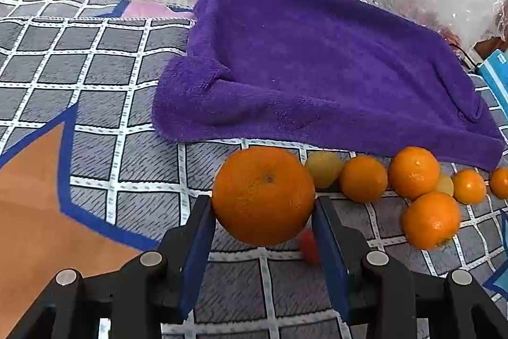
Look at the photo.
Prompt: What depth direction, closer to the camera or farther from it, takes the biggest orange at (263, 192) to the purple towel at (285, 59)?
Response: Farther.

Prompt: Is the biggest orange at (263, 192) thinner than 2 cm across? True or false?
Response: False.

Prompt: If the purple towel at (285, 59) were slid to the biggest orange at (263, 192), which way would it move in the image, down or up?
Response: Down.

